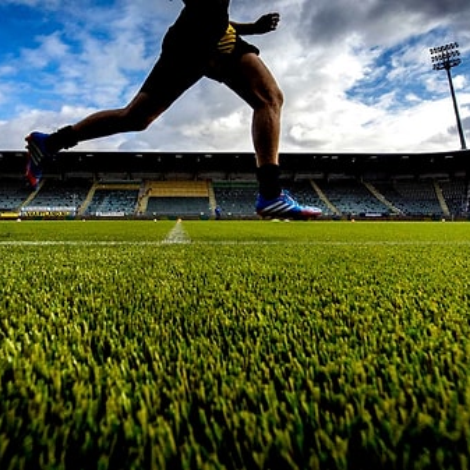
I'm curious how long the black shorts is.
approx. 0.55 m
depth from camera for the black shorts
approx. 2.08 m
